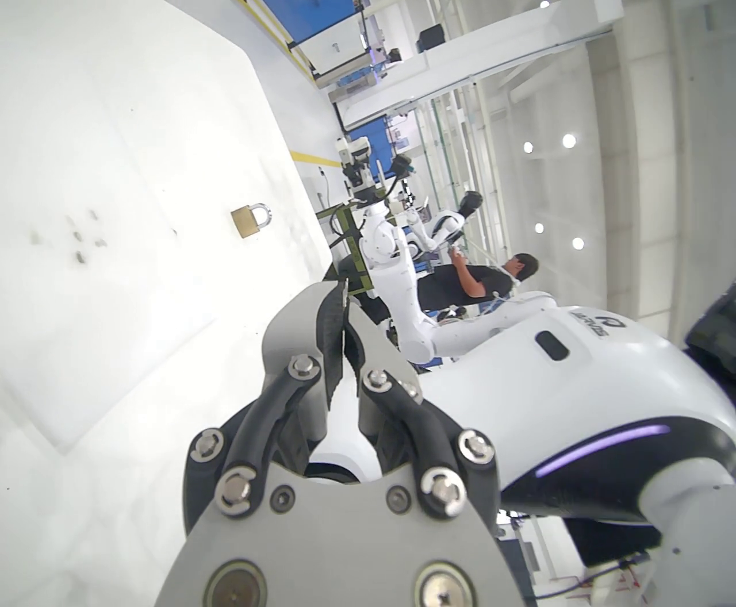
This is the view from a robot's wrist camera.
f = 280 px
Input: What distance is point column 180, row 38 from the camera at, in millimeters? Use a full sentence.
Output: The range from the camera to point column 180, row 38 is 411 mm.
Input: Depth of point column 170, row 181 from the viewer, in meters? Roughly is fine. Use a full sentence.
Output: The distance from the camera to point column 170, row 181 is 0.33 m.
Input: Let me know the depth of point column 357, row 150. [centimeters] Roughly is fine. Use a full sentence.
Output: Relative to the camera, point column 357, row 150 sits at a depth of 59 cm.
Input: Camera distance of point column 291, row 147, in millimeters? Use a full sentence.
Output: Relative to the camera, point column 291, row 147 sits at a depth of 2789 mm.
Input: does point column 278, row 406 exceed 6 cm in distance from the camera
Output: yes
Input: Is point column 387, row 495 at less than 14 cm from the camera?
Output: yes
